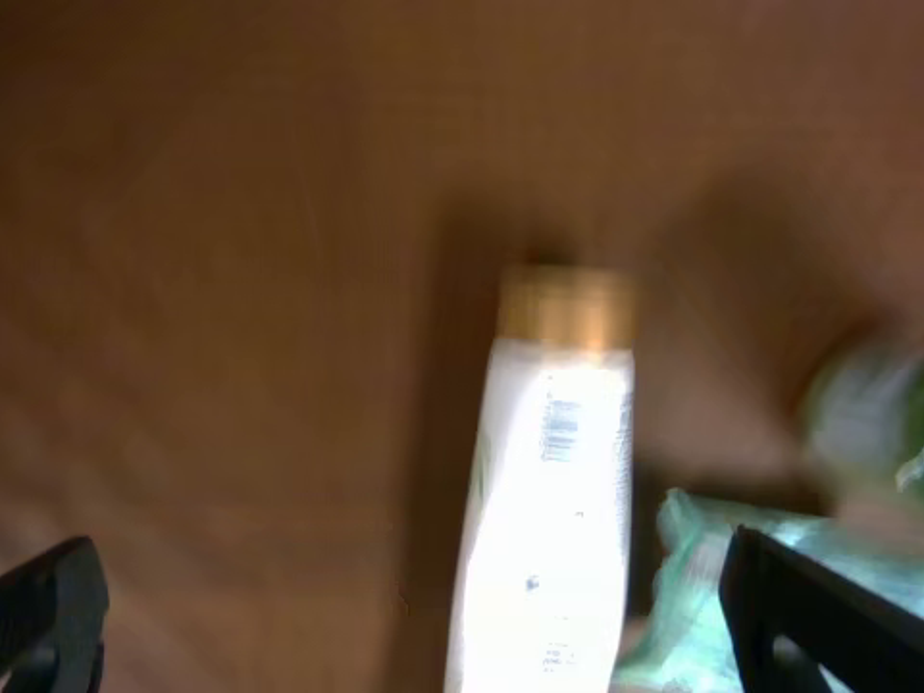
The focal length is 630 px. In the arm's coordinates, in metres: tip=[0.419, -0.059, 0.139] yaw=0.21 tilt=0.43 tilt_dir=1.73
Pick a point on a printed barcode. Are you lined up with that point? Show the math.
Printed barcode: at (559, 441)
Where the gripper would land: (406, 424)
Gap right in the image ≈ 0.050 m
Gap up in the image ≈ 0.000 m
Image right, in the arm's axes = (cos(yaw), sin(yaw)) = (cos(0.21), sin(0.21)) = (0.978, 0.208)
Image up, in the arm's axes = (-sin(yaw), cos(yaw)) = (-0.208, 0.978)
Move = gap right × image right + gap up × image up = 0.050 × (0.978, 0.208) + 0.000 × (-0.208, 0.978) = (0.049, 0.010) m
Target = tip + move = (0.419, -0.059) + (0.049, 0.010) = (0.468, -0.049) m
Distance to move = √(0.049² + 0.010²) = 0.050 m
Lined up (within 0.02 m)? 0.050 ≥ 0.02, so no
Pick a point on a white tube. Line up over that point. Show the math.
White tube: at (545, 526)
Where the gripper would land: (406, 424)
Gap right in the image ≈ 0.047 m
Gap up in the image ≈ -0.029 m
Image right, in the arm's axes = (cos(yaw), sin(yaw)) = (cos(0.21), sin(0.21)) = (0.978, 0.208)
Image up, in the arm's axes = (-sin(yaw), cos(yaw)) = (-0.208, 0.978)
Move = gap right × image right + gap up × image up = 0.047 × (0.978, 0.208) + (-0.029) × (-0.208, 0.978) = (0.052, -0.019) m
Target = tip + move = (0.419, -0.059) + (0.052, -0.019) = (0.471, -0.078) m
Distance to move = √(0.052² + (-0.019)²) = 0.055 m
Lined up before moving (within 0.02 m)? 0.055 ≥ 0.02, so no
